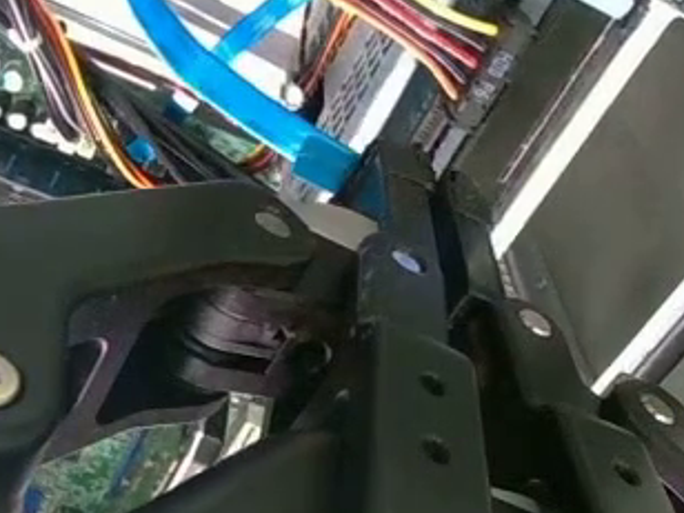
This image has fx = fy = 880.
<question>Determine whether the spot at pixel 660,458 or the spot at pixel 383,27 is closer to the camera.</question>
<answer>the spot at pixel 660,458</answer>
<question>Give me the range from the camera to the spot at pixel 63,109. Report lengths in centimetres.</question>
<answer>about 27.9 cm</answer>
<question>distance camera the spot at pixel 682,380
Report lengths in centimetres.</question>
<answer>about 20.5 cm</answer>
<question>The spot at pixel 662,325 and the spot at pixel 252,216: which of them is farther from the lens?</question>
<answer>the spot at pixel 662,325</answer>
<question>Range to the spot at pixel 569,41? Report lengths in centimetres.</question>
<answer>about 18.0 cm</answer>
